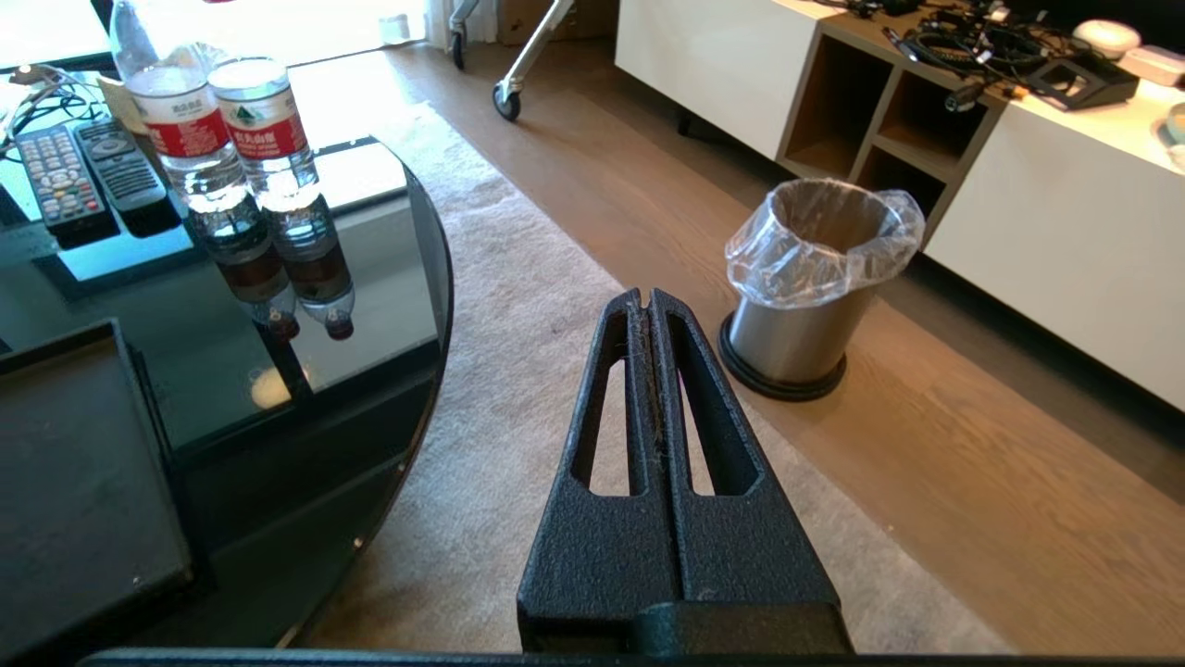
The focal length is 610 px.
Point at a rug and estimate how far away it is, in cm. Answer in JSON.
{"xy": [426, 598], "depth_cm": 78.2}
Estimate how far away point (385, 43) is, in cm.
203.6
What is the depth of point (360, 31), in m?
1.987
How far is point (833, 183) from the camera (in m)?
0.938
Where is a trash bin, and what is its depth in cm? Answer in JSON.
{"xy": [804, 295], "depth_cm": 79.5}
